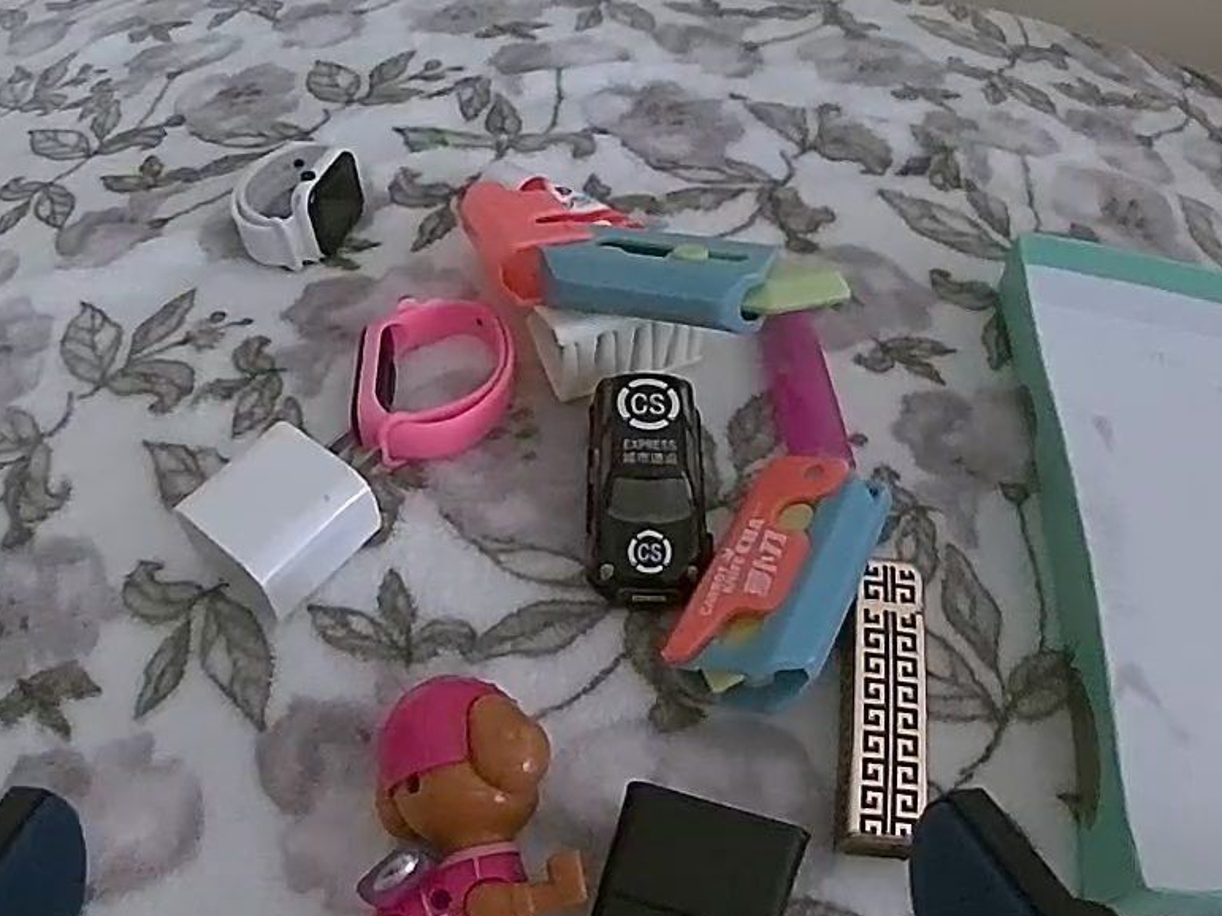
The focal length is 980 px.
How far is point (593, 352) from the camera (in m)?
0.294
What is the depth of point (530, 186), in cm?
34.9
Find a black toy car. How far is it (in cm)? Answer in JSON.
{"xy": [645, 487], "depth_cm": 25.9}
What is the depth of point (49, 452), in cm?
31.3
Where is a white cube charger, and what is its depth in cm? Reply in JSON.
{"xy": [281, 525], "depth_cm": 25.6}
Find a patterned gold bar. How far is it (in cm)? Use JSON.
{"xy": [885, 706], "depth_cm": 22.4}
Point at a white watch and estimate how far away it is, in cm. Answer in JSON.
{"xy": [298, 205], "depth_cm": 33.9}
